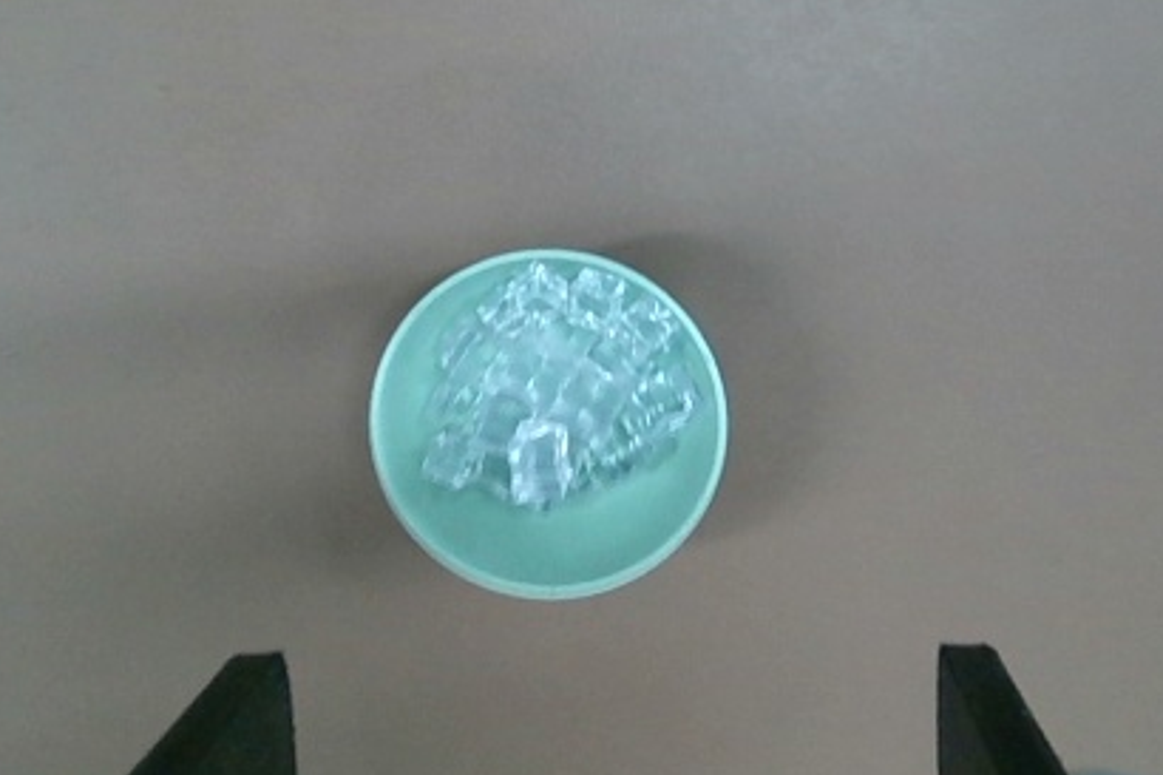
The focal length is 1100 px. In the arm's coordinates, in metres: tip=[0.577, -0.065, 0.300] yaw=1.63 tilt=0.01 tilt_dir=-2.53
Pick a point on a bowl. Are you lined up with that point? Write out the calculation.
Bowl: at (551, 421)
Where the gripper would land: (655, 348)
Gap right in the picture ~ -0.042 m
Gap up in the picture ~ -0.031 m
Picture right, in the arm's axes = (cos(yaw), sin(yaw)) = (cos(1.63), sin(1.63)) = (-0.059, 0.998)
Picture up, in the arm's axes = (-sin(yaw), cos(yaw)) = (-0.998, -0.059)
Move = gap right * picture right + gap up * picture up = -0.042 * (-0.059, 0.998) + (-0.031) * (-0.998, -0.059) = (0.033, -0.040) m
Target = tip + move = (0.577, -0.065) + (0.033, -0.040) = (0.610, -0.105) m
Length of the move = sqrt(0.033**2 + (-0.040)**2) = 0.052 m
Lined up (within 0.02 m)? 0.052 >= 0.02, so no
